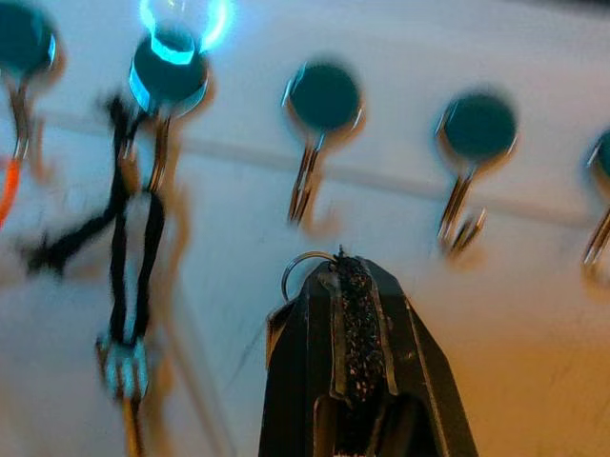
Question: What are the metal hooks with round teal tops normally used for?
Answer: They are normally used for hanging things up.

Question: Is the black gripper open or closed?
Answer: The gripper looks closed.

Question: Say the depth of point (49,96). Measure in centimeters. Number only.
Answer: 10.6

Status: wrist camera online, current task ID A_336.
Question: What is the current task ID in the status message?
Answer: The current task ID is A_336.

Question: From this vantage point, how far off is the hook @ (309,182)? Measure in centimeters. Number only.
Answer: 10.8

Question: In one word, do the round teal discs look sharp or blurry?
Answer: Blurry

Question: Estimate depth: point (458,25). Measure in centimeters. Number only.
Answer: 10.0

